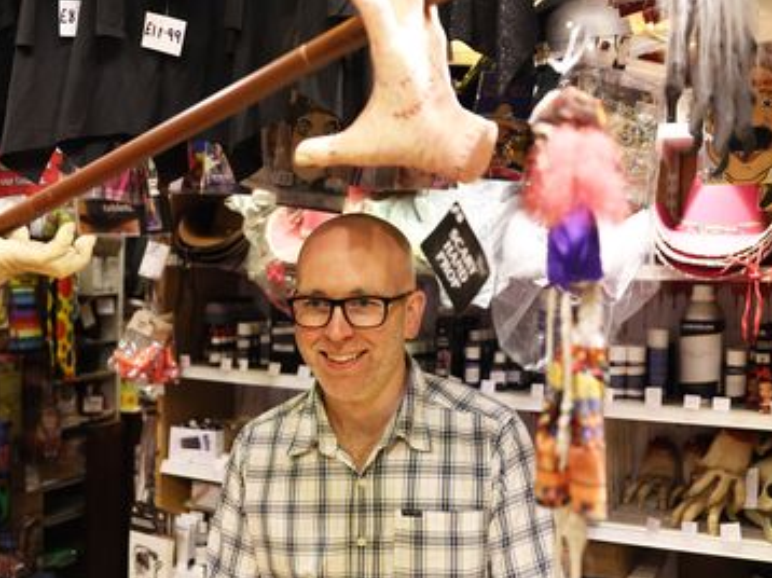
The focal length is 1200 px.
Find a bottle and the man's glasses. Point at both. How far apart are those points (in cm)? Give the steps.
Bottle: pixel (701, 343), depth ~ 212.9 cm
Man's glasses: pixel (348, 305), depth ~ 145.0 cm
Offset in the image plane ~ 61.7 cm
Depth offset = 212.9 - 145.0 = 67.9 cm
Distance = sqrt(offset in the image plane**2 + depth offset**2) = sqrt(61.7**2 + 67.9**2) = 91.7 cm
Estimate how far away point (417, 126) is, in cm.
103.3
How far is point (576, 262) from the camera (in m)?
0.865
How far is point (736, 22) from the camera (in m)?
1.224
